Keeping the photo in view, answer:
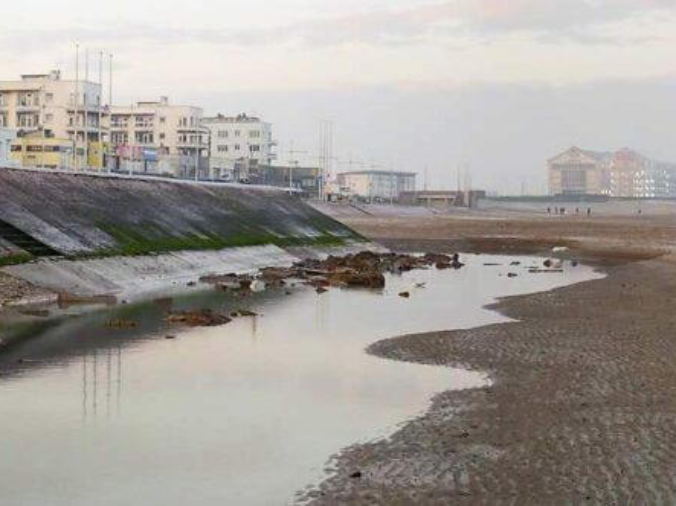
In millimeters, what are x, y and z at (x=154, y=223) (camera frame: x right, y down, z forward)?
(-10645, -1728, 71045)

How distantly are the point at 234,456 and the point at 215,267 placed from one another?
4597 centimetres

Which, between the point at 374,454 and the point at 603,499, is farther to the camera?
the point at 374,454

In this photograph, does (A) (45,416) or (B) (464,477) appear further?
(A) (45,416)

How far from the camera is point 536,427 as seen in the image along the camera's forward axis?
21.5 meters

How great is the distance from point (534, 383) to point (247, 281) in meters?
30.8

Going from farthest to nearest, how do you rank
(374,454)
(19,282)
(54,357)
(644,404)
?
(19,282), (54,357), (644,404), (374,454)

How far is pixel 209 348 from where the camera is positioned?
33029mm

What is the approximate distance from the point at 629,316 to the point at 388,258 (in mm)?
37986

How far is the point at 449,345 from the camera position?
111 feet

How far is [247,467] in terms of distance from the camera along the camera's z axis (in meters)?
18.7

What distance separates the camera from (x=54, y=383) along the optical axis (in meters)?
26.5

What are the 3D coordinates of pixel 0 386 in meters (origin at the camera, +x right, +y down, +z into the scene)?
(-7.17, 2.84, 25.92)

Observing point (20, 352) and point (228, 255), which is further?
point (228, 255)

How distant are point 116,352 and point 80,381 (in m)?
4.79

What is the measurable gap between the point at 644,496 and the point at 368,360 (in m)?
15.0

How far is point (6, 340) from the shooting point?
33.5 metres

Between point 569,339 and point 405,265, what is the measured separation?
38.0 m

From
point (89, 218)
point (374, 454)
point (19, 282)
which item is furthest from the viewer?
point (89, 218)

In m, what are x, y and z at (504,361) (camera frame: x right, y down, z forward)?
(4.10, 2.69, 30.37)

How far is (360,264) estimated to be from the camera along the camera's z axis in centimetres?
6979

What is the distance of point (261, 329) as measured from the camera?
125ft

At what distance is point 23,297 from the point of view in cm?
4449
